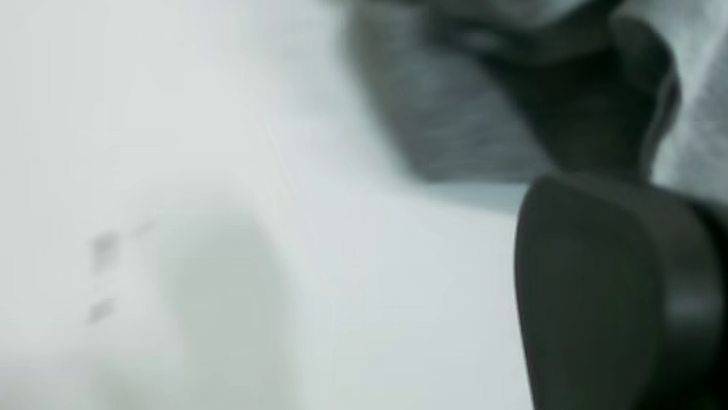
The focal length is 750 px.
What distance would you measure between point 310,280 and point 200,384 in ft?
0.130

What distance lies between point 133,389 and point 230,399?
0.025m

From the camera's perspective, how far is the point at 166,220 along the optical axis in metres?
0.201

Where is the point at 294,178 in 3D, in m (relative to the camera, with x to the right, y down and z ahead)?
(-0.020, -0.007, 0.209)

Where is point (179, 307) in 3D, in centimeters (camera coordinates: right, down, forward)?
(-4.9, 2.7, 19.3)

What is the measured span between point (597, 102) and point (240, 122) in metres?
0.098

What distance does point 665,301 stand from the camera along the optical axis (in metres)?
0.071

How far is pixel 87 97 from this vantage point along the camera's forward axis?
0.214 m

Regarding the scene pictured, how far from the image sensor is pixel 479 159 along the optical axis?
0.209 m

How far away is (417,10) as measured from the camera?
218 millimetres

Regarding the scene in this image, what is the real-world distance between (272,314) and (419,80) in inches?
2.97

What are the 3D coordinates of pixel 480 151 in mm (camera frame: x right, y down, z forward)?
(30, -14, 210)

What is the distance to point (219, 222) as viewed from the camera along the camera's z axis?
202 mm

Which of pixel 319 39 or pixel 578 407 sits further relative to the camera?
pixel 319 39

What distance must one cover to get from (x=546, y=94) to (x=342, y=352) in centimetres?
9.0

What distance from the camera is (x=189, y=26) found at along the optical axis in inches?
8.83

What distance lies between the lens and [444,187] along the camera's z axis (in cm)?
21.1

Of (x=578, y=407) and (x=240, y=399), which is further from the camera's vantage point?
(x=240, y=399)

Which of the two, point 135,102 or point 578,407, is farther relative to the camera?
point 135,102

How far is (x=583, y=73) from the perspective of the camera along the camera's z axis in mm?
217

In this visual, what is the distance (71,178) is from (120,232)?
2.2 centimetres
